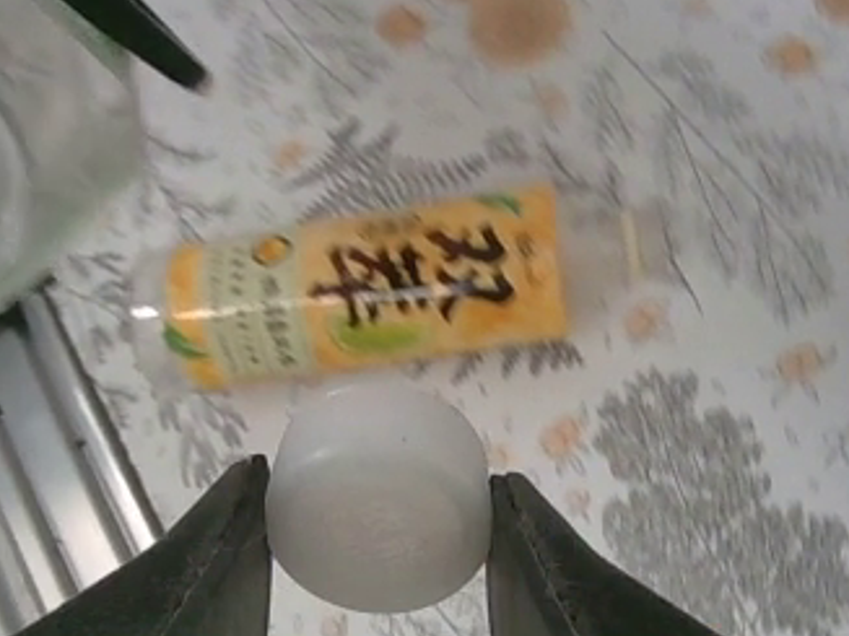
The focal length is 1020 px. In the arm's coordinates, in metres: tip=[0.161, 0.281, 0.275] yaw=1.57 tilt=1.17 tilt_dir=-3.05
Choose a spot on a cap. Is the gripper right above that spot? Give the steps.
Cap: at (380, 484)
Going straight down, the gripper lands at: (382, 490)
Offset right in the picture ≈ 0.004 m
Offset up in the picture ≈ -0.002 m
Picture right, in the arm's axes = (cos(yaw), sin(yaw)) = (cos(1.57), sin(1.57)) = (0.001, 1.000)
Picture up, in the arm's axes = (-sin(yaw), cos(yaw)) = (-1.000, 0.001)
Move = offset right × picture right + offset up × picture up = 0.004 × (0.001, 1.000) + (-0.002) × (-1.000, 0.001) = (0.002, 0.004) m
Goal = tip + move = (0.161, 0.281) + (0.002, 0.004) = (0.163, 0.285) m
Distance to move = √(0.002² + 0.004²) = 0.004 m
Lined up (within 0.02 m)? 0.004 < 0.02, so yes
